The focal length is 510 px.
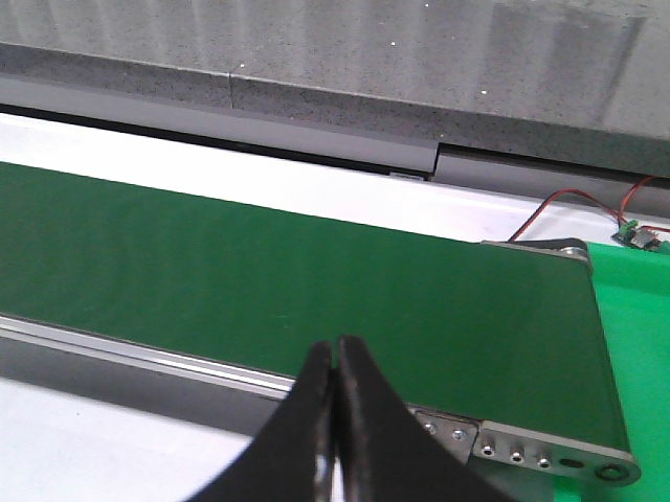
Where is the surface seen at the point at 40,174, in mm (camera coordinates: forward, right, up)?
(427, -239, 53)

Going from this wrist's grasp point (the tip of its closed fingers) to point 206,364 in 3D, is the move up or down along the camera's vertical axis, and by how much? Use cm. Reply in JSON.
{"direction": "down", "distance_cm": 4.0}

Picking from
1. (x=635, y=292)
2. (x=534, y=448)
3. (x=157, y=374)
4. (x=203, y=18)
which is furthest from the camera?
(x=203, y=18)

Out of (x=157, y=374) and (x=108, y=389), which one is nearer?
(x=157, y=374)

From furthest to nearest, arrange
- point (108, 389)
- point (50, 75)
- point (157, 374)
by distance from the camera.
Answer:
point (50, 75), point (108, 389), point (157, 374)

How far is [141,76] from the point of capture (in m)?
0.570

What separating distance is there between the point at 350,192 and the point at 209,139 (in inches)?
7.53

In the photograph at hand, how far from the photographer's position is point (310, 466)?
0.222 ft

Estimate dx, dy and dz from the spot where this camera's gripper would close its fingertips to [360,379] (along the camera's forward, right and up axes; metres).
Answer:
(-0.024, 0.002, 0.007)

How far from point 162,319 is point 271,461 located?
266mm

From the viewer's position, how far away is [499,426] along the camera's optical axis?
272 mm

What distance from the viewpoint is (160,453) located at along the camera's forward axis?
1.065 ft

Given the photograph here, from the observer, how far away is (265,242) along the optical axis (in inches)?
14.89

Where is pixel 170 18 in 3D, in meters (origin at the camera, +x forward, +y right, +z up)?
(0.678, -0.211, 0.288)

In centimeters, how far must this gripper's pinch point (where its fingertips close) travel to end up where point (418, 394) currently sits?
18.2

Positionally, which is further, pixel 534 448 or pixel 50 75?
pixel 50 75

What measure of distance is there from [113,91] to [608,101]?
1.774 ft

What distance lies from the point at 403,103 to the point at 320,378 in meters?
0.462

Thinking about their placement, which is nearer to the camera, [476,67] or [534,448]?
[534,448]

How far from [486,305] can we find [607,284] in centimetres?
17.9

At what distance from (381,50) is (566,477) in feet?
1.638

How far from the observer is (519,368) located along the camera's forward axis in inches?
11.90

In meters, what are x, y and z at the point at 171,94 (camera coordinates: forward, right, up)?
(0.574, -0.178, 0.160)

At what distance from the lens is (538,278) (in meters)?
0.361

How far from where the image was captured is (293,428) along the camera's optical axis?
7.8 cm

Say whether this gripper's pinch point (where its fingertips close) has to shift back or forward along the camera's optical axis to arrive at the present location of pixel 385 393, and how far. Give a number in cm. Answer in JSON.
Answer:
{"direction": "back", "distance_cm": 2.9}

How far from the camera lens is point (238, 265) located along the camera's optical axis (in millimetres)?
358
